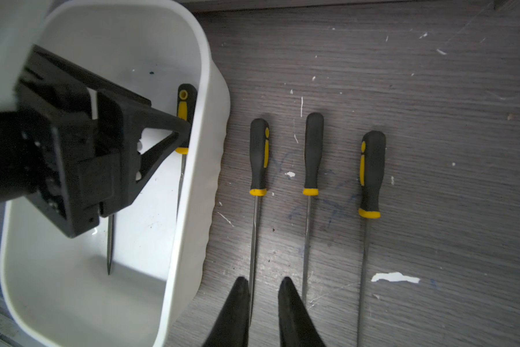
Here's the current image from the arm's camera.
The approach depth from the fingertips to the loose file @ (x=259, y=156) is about 3 in.
